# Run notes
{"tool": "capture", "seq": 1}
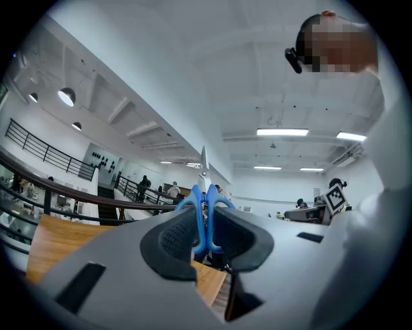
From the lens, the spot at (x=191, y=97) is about 6 feet away.
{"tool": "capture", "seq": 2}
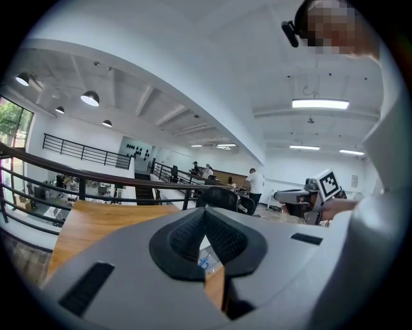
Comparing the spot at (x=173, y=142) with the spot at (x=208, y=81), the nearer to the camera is the spot at (x=208, y=81).
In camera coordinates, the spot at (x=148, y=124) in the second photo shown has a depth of 18 feet.
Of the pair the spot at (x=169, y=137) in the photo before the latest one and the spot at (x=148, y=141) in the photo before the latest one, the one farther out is the spot at (x=148, y=141) in the photo before the latest one.
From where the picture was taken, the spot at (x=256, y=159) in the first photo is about 16 feet away.
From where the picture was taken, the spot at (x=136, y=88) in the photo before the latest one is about 3 feet away.
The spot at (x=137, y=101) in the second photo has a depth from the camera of 12 feet.
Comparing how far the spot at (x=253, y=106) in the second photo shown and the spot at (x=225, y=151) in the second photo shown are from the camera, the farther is the spot at (x=225, y=151) in the second photo shown.
